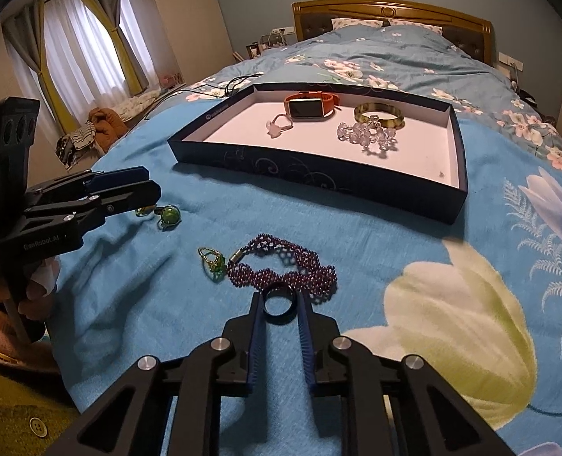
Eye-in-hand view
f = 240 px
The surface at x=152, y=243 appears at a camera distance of 18 cm.
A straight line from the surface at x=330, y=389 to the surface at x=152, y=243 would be 18 cm long.
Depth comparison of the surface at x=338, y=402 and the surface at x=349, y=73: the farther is the surface at x=349, y=73.
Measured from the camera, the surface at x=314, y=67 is 59 cm away.
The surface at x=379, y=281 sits 13 cm from the camera.
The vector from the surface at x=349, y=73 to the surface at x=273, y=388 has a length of 83 cm.
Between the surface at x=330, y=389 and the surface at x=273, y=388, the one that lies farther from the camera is the surface at x=273, y=388.
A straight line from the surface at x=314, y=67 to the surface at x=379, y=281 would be 69 cm long.
